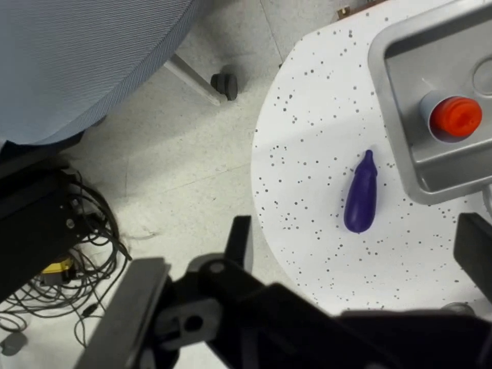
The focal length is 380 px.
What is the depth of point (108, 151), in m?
1.006
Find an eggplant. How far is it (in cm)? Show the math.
Position in the image: (361, 199)
Opposite edges: (354, 232), (372, 156)
Apparent size = √((372 − 354)² + (232 − 156)²) = 78 px
Real size ≈ 8.0 cm
Distance = focal length × real size ÷ apparent size = 380 × 8.0 ÷ 78 = 39.0 cm
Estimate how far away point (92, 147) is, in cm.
100.8
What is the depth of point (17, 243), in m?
0.814
